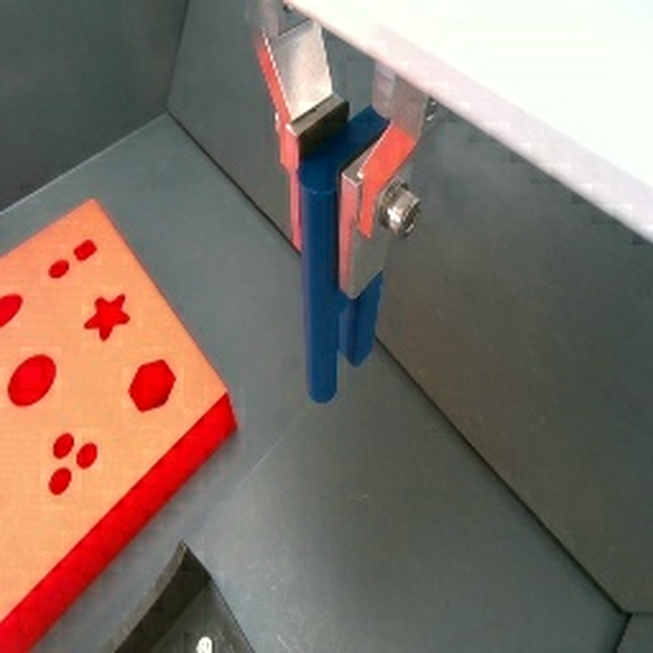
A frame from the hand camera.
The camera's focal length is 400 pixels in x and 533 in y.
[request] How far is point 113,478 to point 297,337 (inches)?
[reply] approximately 7.1 in
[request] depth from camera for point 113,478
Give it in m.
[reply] approximately 0.278 m
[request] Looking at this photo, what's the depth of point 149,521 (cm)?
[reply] approximately 31.4 cm
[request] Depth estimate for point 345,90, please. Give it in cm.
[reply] approximately 39.0 cm
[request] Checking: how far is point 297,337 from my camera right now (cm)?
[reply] approximately 39.0 cm
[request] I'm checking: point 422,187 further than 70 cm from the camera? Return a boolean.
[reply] false
